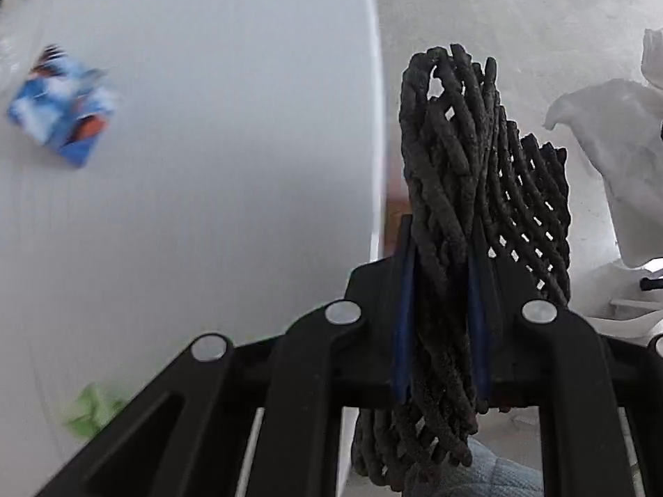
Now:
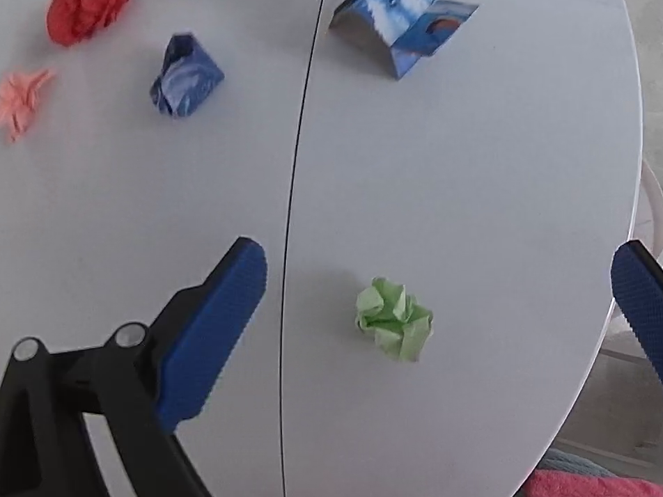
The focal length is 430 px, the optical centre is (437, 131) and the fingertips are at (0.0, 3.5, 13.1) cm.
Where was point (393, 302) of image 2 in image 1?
[97, 409]
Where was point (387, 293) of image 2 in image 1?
[94, 400]
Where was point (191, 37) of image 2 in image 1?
out of view
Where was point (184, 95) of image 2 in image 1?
out of view
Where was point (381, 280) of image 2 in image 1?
[90, 388]
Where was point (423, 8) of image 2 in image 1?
[72, 88]
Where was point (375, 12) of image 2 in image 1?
[23, 113]
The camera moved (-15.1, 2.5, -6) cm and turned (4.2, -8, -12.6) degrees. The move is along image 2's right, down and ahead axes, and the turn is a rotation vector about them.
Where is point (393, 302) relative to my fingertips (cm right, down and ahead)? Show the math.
Match in image 1: (97, 409)
Lens distortion: too large to triangulate
Depth ≈ 19.3 cm
Right of the camera ≈ -2.1 cm
Down from the camera ≈ 8.2 cm
Offset = (right, down, depth) - fingertips = (-2.1, 8.2, 19.3) - (0.0, 3.5, 13.1) = (-2.1, 4.7, 6.2) cm
Is that point where the fingertips would close? no
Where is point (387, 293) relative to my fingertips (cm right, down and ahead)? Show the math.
Match in image 1: (94, 400)
Lens distortion: too large to triangulate
Depth ≈ 19.7 cm
Right of the camera ≈ -2.4 cm
Down from the camera ≈ 7.8 cm
Offset = (right, down, depth) - fingertips = (-2.4, 7.8, 19.7) - (0.0, 3.5, 13.1) = (-2.4, 4.3, 6.6) cm
Is that point where the fingertips would close? no
